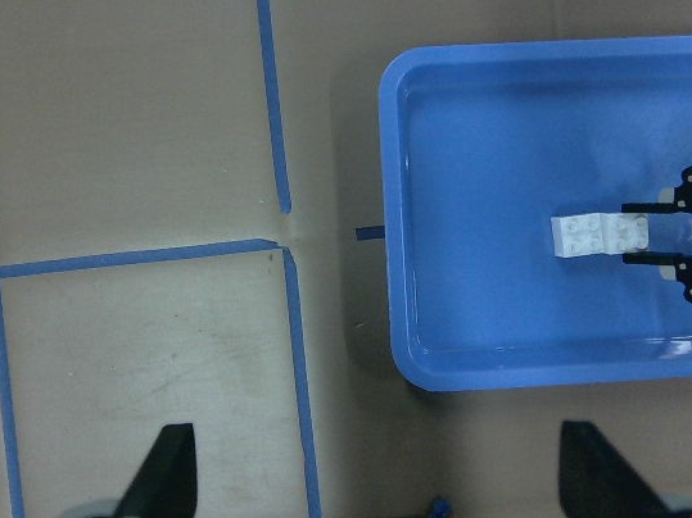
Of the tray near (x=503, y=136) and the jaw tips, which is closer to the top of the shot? The tray near (x=503, y=136) is closer to the top edge than the jaw tips.
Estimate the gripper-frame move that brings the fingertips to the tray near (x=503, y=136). Go 126 mm right, 87 mm up and 338 mm forward.
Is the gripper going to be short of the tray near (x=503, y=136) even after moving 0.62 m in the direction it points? nope
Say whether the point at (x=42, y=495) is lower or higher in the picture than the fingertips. In the picture, the point at (x=42, y=495) appears lower than the fingertips.
